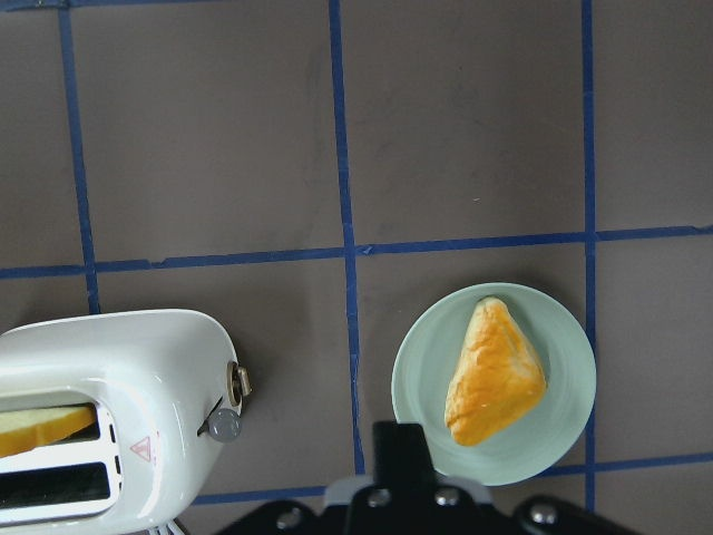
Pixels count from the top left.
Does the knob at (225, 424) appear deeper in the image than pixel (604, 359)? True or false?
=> false
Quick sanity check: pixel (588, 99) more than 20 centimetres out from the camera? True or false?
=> true
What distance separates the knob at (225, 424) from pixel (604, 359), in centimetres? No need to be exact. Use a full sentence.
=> The estimated distance from pixel (604, 359) to the knob at (225, 424) is 38 centimetres.
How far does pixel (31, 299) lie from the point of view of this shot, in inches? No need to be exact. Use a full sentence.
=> Along the camera's viewing axis, pixel (31, 299) is 19 inches out.
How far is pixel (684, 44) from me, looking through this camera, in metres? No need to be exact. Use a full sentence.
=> The camera is separated from pixel (684, 44) by 0.49 metres.
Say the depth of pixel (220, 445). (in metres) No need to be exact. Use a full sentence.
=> Along the camera's viewing axis, pixel (220, 445) is 0.41 metres out.
